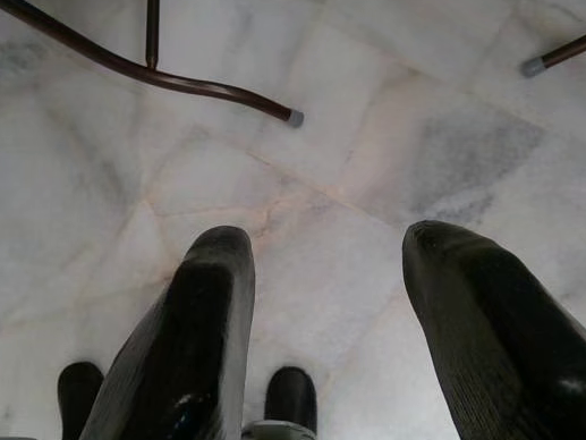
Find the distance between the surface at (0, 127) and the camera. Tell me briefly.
Approximately 78cm.
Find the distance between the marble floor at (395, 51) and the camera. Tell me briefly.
Approximately 77cm.
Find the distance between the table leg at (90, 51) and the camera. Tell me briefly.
Approximately 57cm.
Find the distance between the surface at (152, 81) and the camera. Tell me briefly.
Approximately 62cm.
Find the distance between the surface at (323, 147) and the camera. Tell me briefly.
Approximately 73cm.
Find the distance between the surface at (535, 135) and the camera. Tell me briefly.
Approximately 71cm.
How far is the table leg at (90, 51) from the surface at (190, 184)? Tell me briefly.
roughly 24cm
